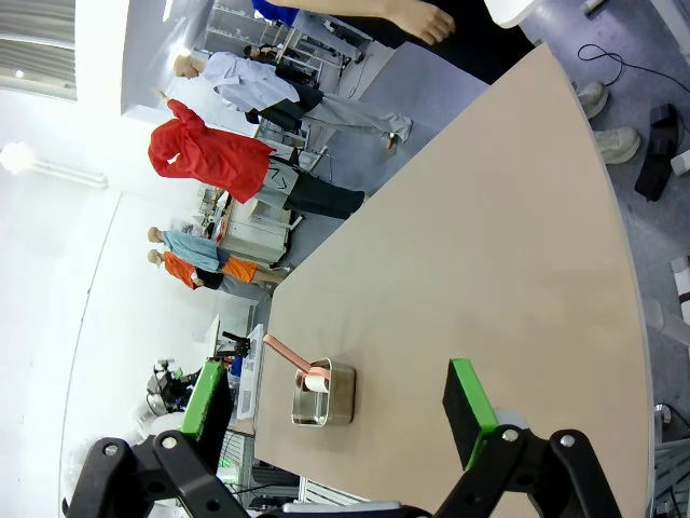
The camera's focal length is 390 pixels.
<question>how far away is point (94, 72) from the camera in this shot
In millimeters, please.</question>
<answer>3183mm.</answer>
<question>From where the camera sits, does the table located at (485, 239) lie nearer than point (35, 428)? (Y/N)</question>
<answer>Y</answer>
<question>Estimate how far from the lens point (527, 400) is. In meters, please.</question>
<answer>About 0.357m.</answer>
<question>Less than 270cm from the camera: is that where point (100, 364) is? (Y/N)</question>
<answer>N</answer>
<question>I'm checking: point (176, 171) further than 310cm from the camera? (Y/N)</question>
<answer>N</answer>
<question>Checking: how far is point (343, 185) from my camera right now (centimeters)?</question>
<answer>Looks like 346.9cm.</answer>
